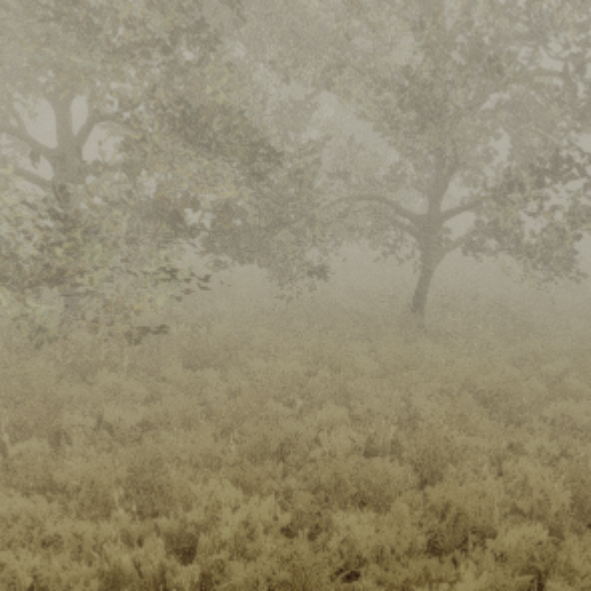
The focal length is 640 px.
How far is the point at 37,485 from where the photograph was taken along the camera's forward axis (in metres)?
6.43

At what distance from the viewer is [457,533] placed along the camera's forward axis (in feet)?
19.2

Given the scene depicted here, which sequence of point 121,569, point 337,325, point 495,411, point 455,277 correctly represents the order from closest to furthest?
point 121,569
point 495,411
point 337,325
point 455,277

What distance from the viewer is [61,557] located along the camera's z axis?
199 inches

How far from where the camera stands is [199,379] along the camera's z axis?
10.5m

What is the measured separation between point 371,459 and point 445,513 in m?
1.70

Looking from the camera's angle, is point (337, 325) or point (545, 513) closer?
point (545, 513)

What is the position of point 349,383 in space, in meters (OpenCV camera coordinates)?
(0.85, 1.39, 9.83)

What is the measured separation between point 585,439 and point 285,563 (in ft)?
16.9

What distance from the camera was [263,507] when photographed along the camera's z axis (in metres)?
5.46

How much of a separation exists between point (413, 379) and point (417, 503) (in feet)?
13.7

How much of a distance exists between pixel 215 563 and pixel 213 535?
10.0 inches

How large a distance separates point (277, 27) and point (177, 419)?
8.36m

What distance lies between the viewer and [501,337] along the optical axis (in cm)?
1353

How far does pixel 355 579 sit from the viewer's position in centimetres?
544

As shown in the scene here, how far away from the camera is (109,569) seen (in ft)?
17.0

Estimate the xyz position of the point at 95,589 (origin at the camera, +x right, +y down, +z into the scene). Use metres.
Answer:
(-1.48, 2.20, 4.73)

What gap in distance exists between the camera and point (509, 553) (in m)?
5.17

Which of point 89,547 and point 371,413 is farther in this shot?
point 371,413

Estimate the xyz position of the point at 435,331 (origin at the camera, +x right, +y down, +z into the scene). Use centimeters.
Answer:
(350, 94, 1575)

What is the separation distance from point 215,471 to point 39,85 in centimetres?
914

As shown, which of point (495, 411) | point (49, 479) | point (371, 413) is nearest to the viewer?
point (49, 479)

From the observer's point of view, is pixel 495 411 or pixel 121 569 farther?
pixel 495 411
